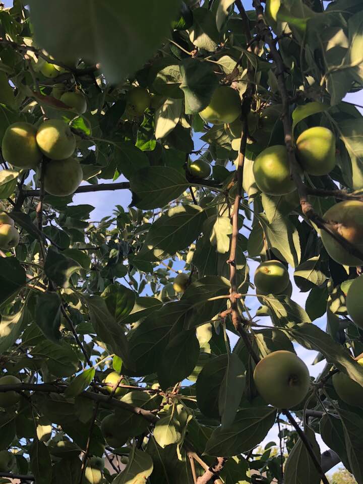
* **the thin twig at 75,335 depth from viewpoint (inches):** 38
* **the thick branch at 89,188 or the unripe apple at 282,379 in front:** unripe apple
